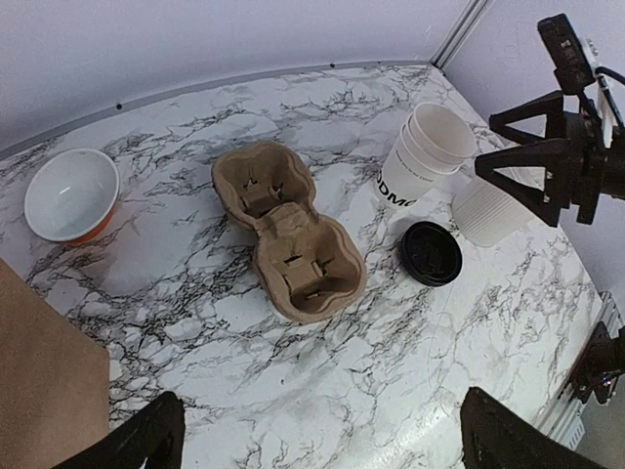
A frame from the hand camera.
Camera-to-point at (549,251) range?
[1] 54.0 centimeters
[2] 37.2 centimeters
[1]
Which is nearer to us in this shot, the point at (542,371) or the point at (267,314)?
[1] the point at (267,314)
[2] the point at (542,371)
[1]
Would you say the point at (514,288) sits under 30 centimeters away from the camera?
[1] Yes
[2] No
[2]
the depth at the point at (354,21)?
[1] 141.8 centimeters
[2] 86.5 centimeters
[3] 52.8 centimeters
[3]
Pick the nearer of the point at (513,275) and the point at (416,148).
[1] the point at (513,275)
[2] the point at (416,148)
[2]
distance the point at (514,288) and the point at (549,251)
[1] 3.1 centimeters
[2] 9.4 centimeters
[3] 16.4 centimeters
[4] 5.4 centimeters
[3]
